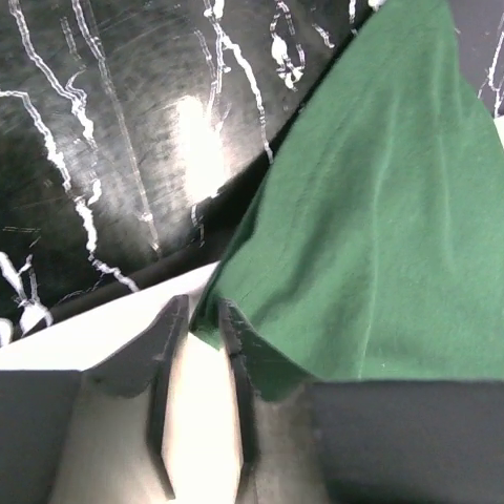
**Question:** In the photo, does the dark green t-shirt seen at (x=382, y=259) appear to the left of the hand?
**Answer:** nope

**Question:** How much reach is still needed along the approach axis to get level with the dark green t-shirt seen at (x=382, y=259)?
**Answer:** The axial distance from the jaws to the dark green t-shirt seen at (x=382, y=259) is 0.049 m.

